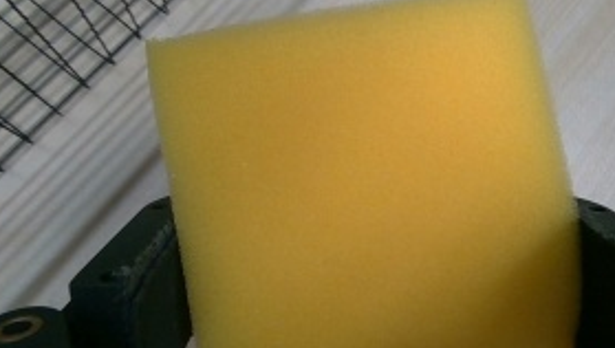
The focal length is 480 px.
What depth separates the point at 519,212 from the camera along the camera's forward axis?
7.9 cm

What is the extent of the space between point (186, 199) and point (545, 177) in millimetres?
61

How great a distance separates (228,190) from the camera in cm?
7.7

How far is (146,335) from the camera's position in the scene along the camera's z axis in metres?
0.068

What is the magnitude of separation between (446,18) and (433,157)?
0.024 meters

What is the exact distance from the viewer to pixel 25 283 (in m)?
0.160

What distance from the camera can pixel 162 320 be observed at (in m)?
0.075

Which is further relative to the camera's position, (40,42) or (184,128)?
(40,42)

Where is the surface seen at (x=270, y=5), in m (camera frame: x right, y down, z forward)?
(-0.014, -0.065, 0.187)

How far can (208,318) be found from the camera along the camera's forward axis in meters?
0.078

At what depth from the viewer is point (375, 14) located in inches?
3.13

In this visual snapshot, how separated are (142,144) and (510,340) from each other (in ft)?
0.453

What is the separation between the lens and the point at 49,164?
168 mm

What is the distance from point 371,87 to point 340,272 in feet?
0.101

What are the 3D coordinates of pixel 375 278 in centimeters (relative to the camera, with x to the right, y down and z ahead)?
(1.1, 1.7, 7.6)

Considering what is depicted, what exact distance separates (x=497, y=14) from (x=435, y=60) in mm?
14

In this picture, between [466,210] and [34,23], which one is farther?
[34,23]

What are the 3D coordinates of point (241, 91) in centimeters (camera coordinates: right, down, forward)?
(-1.1, -1.3, 7.8)

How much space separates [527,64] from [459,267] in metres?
0.038

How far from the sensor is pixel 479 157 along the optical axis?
0.079 m

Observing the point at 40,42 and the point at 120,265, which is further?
the point at 40,42
